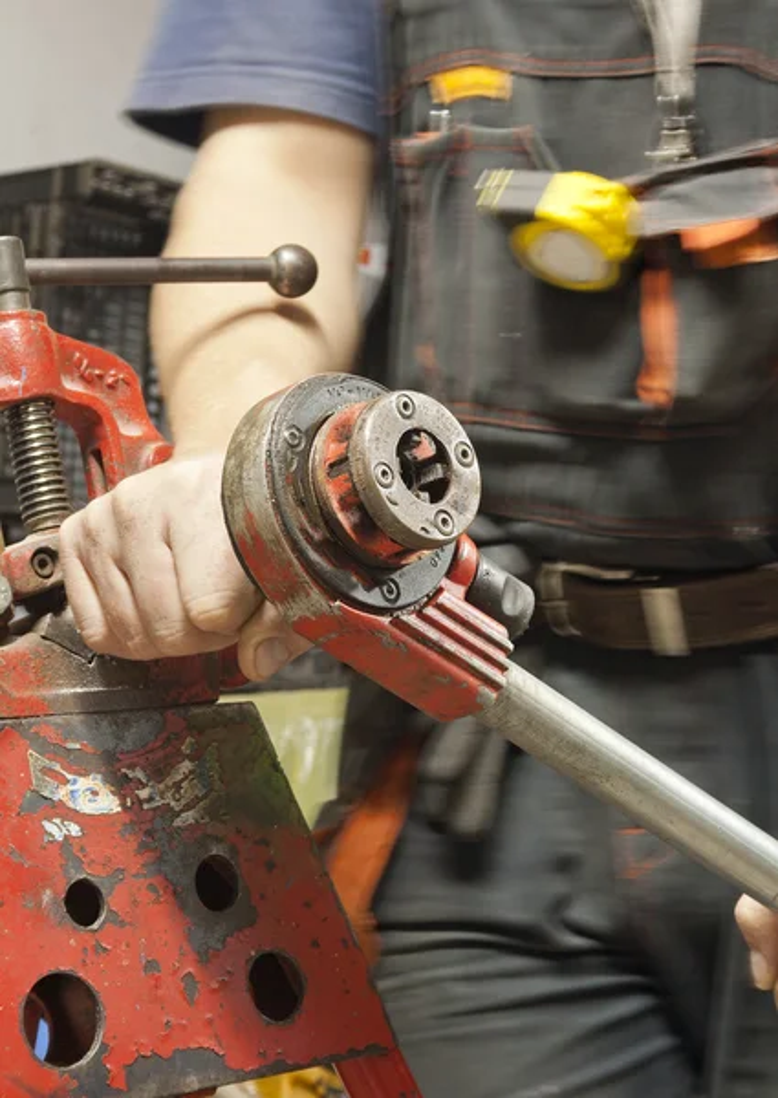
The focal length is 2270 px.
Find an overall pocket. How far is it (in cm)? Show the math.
Pixel: (500, 301)
Edges: (401, 139), (581, 421)
Size in the image = √((581 − 401)² + (421 − 139)²) = 335 px
True size ≈ 21.1 cm
Distance from the camera = focal length × true size ÷ size in the image = 2270 × 21.1 ÷ 335 = 143.0 cm
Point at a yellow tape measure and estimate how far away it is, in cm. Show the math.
Pixel: (566, 226)
Edges: (478, 187), (632, 251)
Size in the image = √((632 − 478)² + (251 − 187)²) = 167 px
True size ≈ 10.0 cm
Distance from the camera = focal length × true size ÷ size in the image = 2270 × 10.0 ÷ 167 = 135.9 cm
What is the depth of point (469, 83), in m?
1.437
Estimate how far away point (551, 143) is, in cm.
142.3
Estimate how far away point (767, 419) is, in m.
1.390
